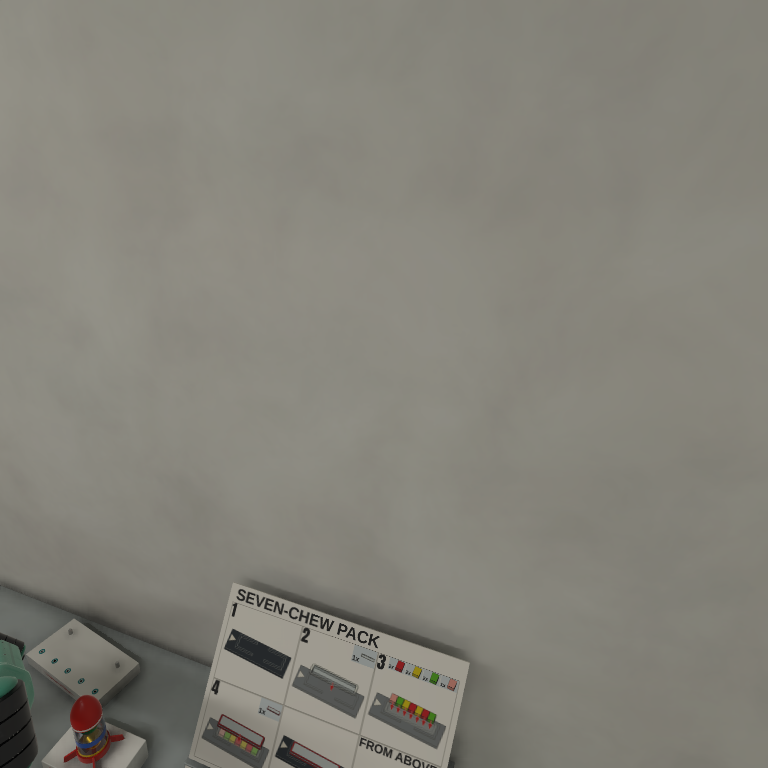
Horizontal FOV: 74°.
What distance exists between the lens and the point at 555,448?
67.5 centimetres

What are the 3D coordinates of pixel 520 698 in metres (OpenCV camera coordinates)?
(0.233, 0.538, 0.867)

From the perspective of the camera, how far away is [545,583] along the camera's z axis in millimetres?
762

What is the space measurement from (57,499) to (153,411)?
0.382 metres

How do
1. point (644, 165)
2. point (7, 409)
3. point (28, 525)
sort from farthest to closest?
1. point (28, 525)
2. point (7, 409)
3. point (644, 165)

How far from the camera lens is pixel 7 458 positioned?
41.22 inches

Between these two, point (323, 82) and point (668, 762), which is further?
point (668, 762)

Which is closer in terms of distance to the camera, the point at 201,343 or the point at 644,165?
the point at 644,165

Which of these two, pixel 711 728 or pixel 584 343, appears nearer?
pixel 584 343

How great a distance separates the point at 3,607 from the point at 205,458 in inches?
30.21

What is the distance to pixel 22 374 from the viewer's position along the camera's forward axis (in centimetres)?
93.6

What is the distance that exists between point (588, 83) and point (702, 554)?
0.591 metres

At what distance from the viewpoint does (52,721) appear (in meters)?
0.974

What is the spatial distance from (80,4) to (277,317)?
0.456m

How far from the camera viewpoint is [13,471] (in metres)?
1.058

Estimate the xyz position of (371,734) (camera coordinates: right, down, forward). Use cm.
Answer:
(-2.0, 55.9, 80.9)

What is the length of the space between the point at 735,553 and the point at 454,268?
51.6cm

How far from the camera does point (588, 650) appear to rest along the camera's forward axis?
2.575 feet

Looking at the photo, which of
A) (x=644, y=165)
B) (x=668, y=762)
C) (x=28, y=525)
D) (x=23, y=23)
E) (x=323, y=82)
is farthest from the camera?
(x=28, y=525)

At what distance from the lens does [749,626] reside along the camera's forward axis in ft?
2.257

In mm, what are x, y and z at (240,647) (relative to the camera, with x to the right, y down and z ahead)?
(-247, 453, 872)

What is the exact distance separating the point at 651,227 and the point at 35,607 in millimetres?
1460

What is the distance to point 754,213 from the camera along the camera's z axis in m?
0.514
